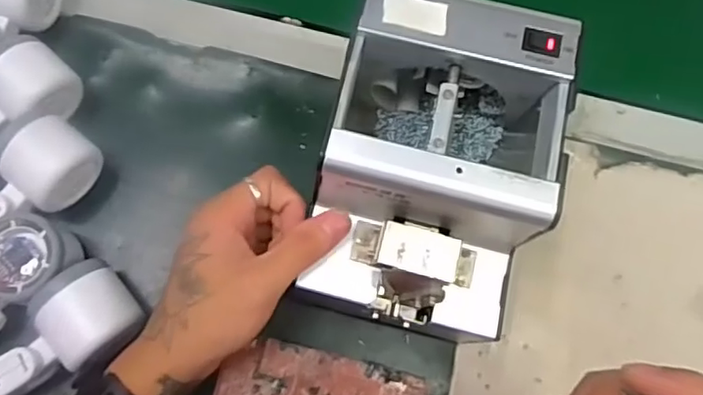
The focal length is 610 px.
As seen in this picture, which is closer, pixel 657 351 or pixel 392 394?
pixel 392 394

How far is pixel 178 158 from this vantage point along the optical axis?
46.3cm

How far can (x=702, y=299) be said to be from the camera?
18.44 inches

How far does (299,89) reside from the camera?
1.571 ft

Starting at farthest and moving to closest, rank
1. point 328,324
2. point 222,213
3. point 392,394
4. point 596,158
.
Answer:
point 596,158 → point 328,324 → point 392,394 → point 222,213

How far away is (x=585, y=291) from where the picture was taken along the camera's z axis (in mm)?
460

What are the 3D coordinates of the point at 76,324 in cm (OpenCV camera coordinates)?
(-17.1, 7.9, 36.7)

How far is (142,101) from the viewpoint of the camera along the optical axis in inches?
18.39

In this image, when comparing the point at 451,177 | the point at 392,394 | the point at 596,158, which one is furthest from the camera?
the point at 596,158

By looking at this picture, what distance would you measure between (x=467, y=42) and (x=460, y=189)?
8.5 cm

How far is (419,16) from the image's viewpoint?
1.124 feet

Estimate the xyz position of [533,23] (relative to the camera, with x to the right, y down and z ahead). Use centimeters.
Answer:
(10.0, -9.8, 34.6)

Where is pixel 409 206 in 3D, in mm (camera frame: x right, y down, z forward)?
(34, 5, 379)

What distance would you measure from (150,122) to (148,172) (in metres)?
0.040

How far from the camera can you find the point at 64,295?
36.7 centimetres

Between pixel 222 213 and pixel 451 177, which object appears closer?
pixel 451 177

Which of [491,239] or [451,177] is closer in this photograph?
[451,177]

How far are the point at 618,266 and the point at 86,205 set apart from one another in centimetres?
39.5

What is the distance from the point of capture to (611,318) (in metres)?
0.459

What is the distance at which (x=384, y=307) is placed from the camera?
37.1cm

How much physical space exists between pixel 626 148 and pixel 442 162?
9.39 inches

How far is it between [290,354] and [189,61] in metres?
0.244

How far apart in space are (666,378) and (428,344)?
19.0 centimetres
